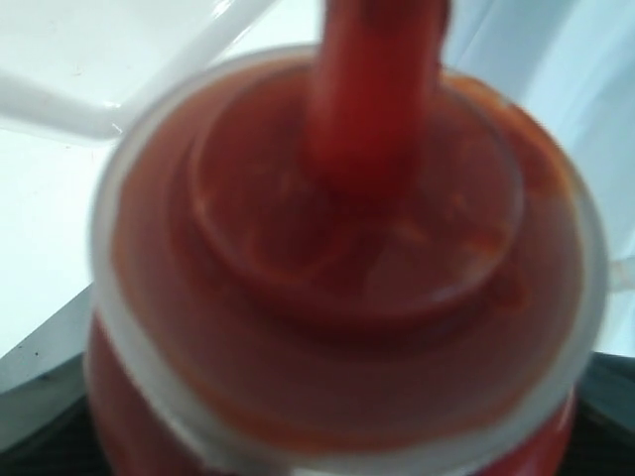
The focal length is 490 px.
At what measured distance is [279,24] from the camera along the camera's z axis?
0.981ft

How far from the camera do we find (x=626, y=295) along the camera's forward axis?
0.765 meters

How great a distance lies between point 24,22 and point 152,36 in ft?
0.205

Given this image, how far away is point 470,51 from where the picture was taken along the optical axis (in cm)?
73.8

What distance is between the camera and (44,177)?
255mm

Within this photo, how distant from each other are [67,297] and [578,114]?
0.718 meters

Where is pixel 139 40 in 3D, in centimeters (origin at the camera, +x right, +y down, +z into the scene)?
(-7.8, -7.9, 21.8)

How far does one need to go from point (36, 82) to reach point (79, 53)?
0.067ft

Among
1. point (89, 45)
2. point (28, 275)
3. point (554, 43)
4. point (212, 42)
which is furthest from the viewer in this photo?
point (554, 43)

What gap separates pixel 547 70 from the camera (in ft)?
2.376

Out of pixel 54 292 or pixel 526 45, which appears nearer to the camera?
pixel 54 292

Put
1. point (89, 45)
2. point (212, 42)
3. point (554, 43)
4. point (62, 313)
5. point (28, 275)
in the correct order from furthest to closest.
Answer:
point (554, 43) → point (62, 313) → point (28, 275) → point (212, 42) → point (89, 45)

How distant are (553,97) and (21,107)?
2.378 feet

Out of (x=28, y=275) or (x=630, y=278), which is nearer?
(x=28, y=275)

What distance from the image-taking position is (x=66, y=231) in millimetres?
330

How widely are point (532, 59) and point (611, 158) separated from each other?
0.192 meters

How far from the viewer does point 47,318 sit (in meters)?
0.461

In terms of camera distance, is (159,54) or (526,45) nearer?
(159,54)

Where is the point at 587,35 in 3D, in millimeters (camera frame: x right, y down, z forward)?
(394, -266, 717)

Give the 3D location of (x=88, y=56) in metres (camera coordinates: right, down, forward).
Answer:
(-0.094, -0.067, 0.203)

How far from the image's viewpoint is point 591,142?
739mm

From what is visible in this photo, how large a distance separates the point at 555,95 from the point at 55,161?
2.307 feet

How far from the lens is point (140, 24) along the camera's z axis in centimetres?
20.9
